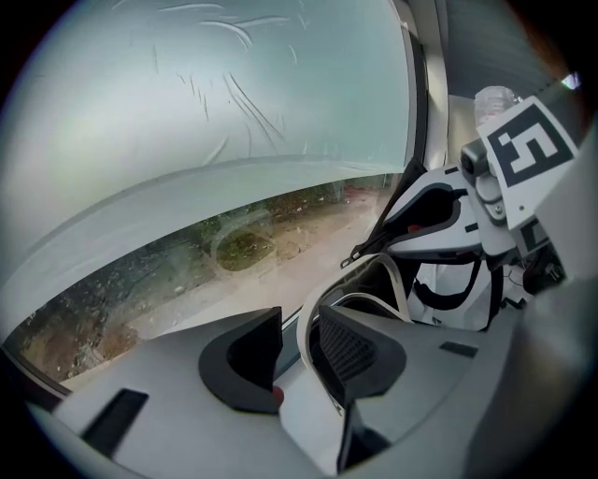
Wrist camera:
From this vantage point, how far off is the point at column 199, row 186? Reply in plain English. I'd estimate 0.107 meters.
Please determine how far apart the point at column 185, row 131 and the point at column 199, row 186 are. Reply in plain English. Roughly 0.049 meters.
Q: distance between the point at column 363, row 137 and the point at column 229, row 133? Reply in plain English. ~0.316 meters
